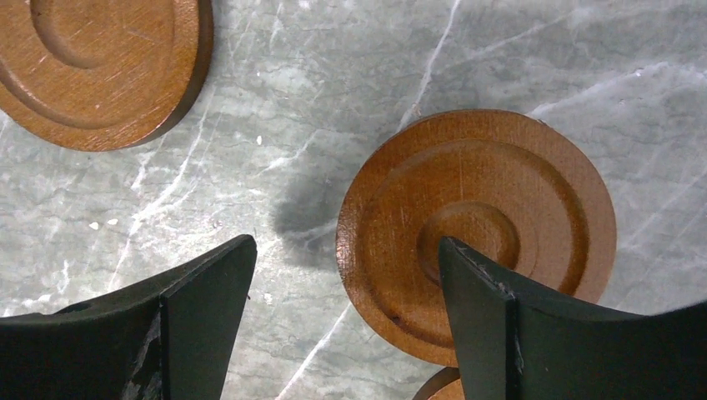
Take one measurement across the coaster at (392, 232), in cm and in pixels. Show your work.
Actual span ≈ 10.8 cm
Edges: (344, 285), (596, 170)
Span in the image = sqrt((596 - 344)^2 + (285 - 170)^2) = 277 px
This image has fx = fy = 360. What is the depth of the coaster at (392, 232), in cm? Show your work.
Distance = focal length * actual span / span in the image = 360 * 10.8 / 277 = 14.0 cm
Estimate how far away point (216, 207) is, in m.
0.166
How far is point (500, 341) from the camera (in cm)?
8.3
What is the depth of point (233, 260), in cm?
12.6
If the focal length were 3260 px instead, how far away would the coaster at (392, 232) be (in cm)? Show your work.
Distance = focal length * actual span / span in the image = 3260 * 10.8 / 277 = 127.1 cm
